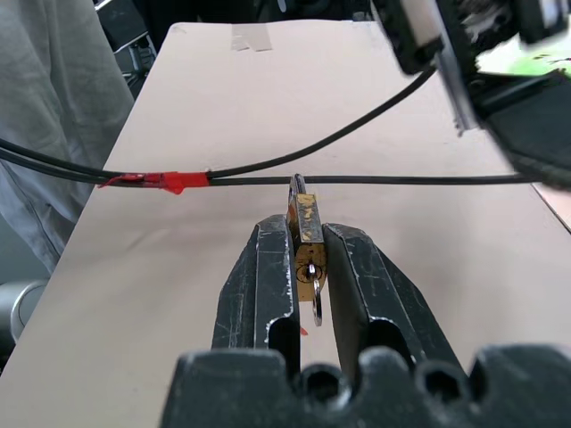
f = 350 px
Which is farther from the spot the photo was taken from, the brass padlock at column 307, row 242 or point column 260, row 380? The brass padlock at column 307, row 242
I'm trying to tell which is farther from the camera, point column 394, row 336 or point column 217, row 25. Point column 217, row 25
whether point column 39, row 58 is farther from the viewer than point column 42, row 300 Yes
What's the distance from my viewpoint to point column 25, row 184 in mm? Approx. 587 mm
